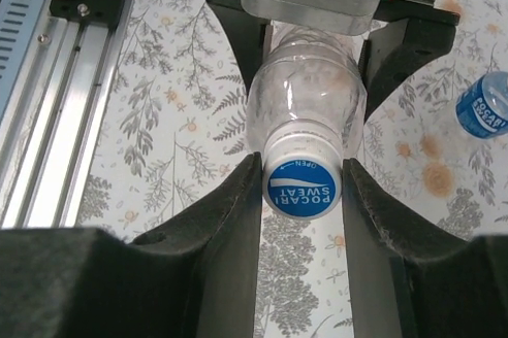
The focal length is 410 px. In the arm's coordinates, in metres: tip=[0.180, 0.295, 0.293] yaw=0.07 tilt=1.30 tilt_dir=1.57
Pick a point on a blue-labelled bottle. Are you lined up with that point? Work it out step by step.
Blue-labelled bottle: at (493, 104)
Where the gripper would land, going straight down: (303, 166)
Gap right in the image ~ 0.229 m
Gap up in the image ~ 0.130 m
Image right, in the arm's axes = (cos(yaw), sin(yaw)) = (cos(0.07), sin(0.07)) = (0.998, 0.070)
Image up, in the arm's axes = (-sin(yaw), cos(yaw)) = (-0.070, 0.998)
Move = gap right * image right + gap up * image up = 0.229 * (0.998, 0.070) + 0.130 * (-0.070, 0.998) = (0.219, 0.146) m
New position = tip + move = (0.180, 0.295) + (0.219, 0.146) = (0.399, 0.441) m
Length of the move = sqrt(0.219**2 + 0.146**2) = 0.263 m
Lined up (within 0.02 m)? 0.263 >= 0.02, so no
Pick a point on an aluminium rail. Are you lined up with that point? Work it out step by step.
Aluminium rail: at (38, 97)
Where the gripper would land, going straight down: (303, 166)
Gap right in the image ~ -0.207 m
Gap up in the image ~ 0.138 m
Image right, in the arm's axes = (cos(yaw), sin(yaw)) = (cos(0.07), sin(0.07)) = (0.998, 0.070)
Image up, in the arm's axes = (-sin(yaw), cos(yaw)) = (-0.070, 0.998)
Move = gap right * image right + gap up * image up = -0.207 * (0.998, 0.070) + 0.138 * (-0.070, 0.998) = (-0.216, 0.123) m
New position = tip + move = (0.180, 0.295) + (-0.216, 0.123) = (-0.036, 0.418) m
Length of the move = sqrt((-0.216)**2 + 0.123**2) = 0.249 m
Lined up (within 0.02 m)? 0.249 >= 0.02, so no
